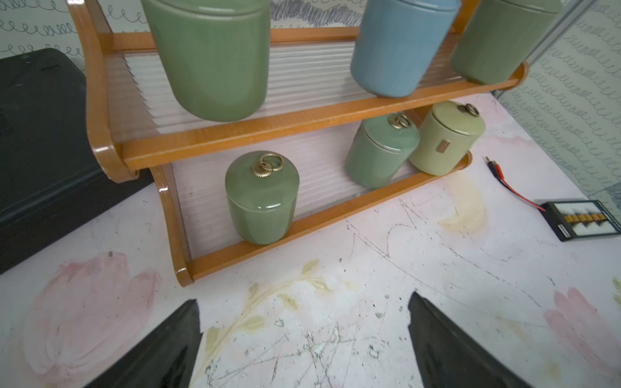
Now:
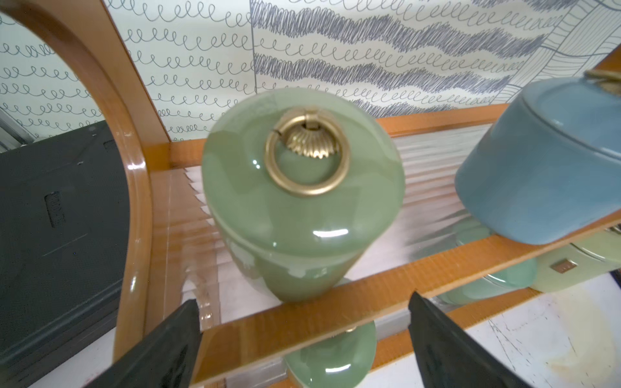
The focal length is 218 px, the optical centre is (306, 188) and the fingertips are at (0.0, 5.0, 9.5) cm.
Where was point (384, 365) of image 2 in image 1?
[317, 227]
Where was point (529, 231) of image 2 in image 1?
[389, 81]
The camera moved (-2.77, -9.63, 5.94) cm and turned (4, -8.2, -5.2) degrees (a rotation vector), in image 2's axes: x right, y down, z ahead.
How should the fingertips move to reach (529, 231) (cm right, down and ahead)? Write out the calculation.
Match in image 1: (389, 81)
Lens distortion: small, but non-square pixels can throw off triangulation
Estimated depth ≈ 13.9 cm
Right of the camera ≈ 14.3 cm
Down from the camera ≈ 2.5 cm
Offset = (right, down, depth) - fingertips = (14.3, 2.5, 13.9) - (0.0, 5.0, 9.5) = (14.3, -2.5, 4.4) cm
Would closing now pinch that exact spot? no
